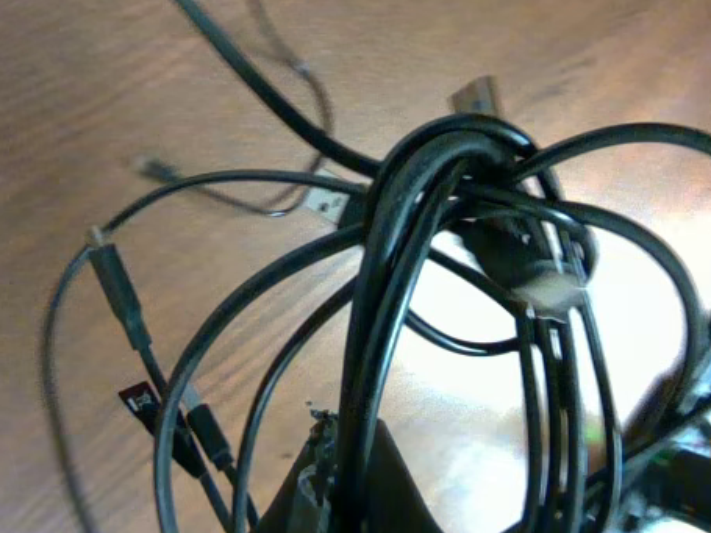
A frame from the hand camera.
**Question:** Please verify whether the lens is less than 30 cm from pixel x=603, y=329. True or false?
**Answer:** false

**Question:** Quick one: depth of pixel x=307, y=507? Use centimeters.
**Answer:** 6.2 cm

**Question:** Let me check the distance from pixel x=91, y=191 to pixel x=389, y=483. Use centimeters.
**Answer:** 26.6 cm

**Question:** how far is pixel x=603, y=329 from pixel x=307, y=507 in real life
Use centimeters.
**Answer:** 47.2 cm

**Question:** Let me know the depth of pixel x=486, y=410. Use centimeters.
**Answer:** 40.7 cm

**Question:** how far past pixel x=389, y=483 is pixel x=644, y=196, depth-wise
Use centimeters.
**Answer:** 42.0 cm

